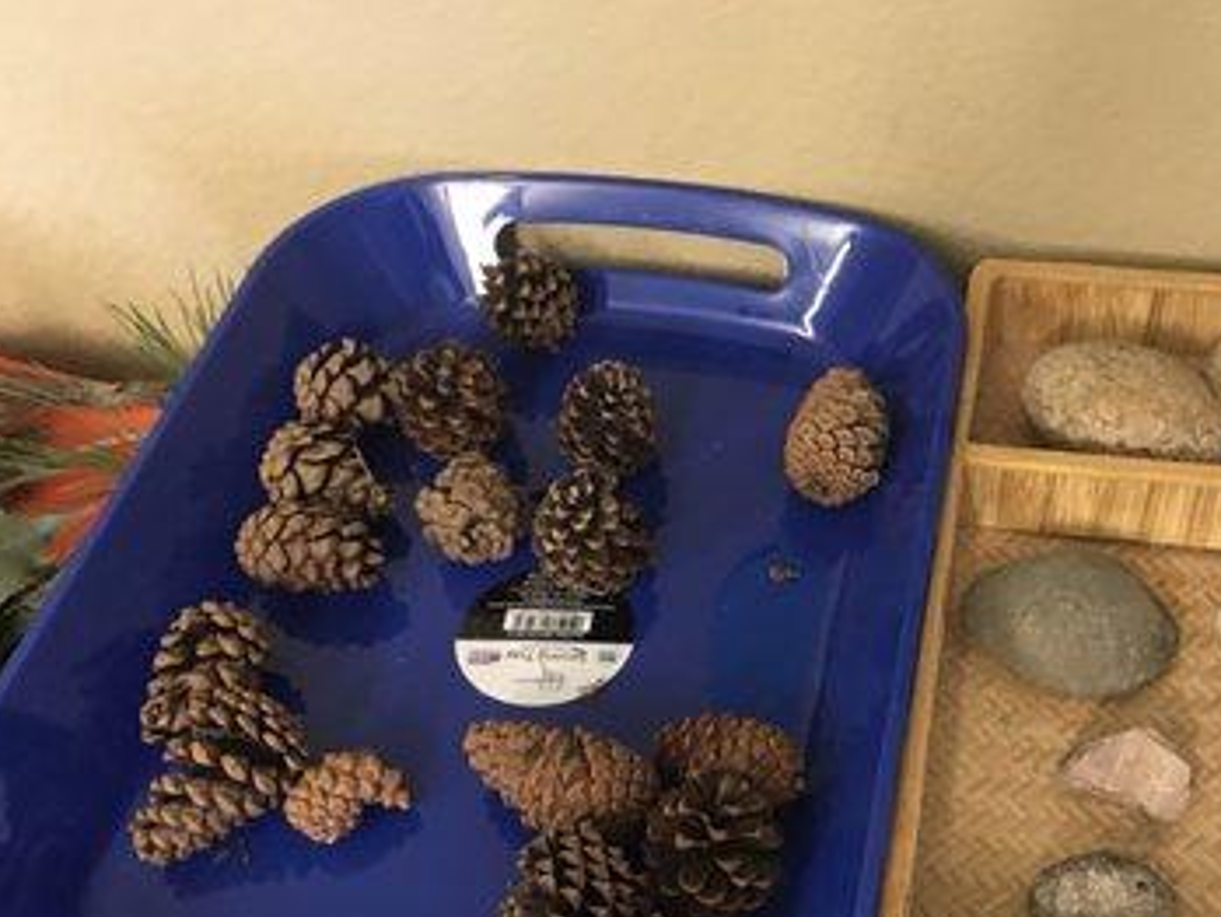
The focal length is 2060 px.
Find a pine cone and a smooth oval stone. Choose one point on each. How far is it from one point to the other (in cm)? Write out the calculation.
Pine cone: pixel (561, 775), depth ≈ 76.8 cm
Smooth oval stone: pixel (1072, 624), depth ≈ 79.4 cm
Difference in the image plane ≈ 20.1 cm
Depth difference = 79.4 − 76.8 = 2.6 cm
Total distance = √(difference in the image plane² + depth difference²) = √(20.1² + 2.6²) = 20.3 cm
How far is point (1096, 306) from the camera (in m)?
0.90
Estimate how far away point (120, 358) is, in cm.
105.9
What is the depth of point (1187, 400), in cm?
84.8
